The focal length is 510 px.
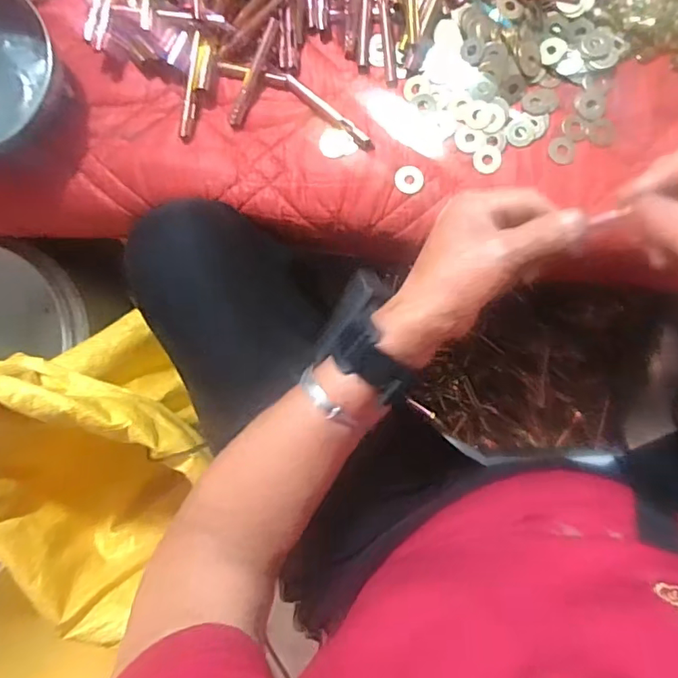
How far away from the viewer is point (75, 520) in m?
0.617

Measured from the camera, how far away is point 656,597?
0.266 metres

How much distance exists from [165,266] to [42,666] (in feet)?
2.190

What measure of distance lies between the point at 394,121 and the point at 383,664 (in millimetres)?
353

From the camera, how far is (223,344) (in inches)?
15.90

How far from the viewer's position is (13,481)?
54.9cm

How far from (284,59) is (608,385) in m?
0.638

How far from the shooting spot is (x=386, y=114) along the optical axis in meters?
0.394

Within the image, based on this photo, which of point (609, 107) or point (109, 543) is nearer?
point (609, 107)

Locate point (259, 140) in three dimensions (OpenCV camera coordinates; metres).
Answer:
(-0.065, -0.168, 0.415)

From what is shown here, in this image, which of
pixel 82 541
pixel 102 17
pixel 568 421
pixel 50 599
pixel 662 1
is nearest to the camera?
pixel 662 1

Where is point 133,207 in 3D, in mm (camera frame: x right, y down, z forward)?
(-171, -113, 431)

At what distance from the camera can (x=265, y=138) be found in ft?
1.355

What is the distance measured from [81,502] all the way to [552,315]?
63.0cm

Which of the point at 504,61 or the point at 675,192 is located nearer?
the point at 675,192

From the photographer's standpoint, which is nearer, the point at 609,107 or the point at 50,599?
the point at 609,107

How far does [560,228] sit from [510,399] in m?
0.484

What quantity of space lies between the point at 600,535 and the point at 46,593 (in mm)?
518

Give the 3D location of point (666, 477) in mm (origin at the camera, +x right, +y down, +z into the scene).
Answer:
(265, 109, 411)

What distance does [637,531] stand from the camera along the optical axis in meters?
0.337

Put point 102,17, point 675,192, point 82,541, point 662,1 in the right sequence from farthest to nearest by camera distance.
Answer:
1. point 82,541
2. point 102,17
3. point 662,1
4. point 675,192

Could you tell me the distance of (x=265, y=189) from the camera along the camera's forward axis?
16.16 inches

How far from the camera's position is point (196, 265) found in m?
0.389
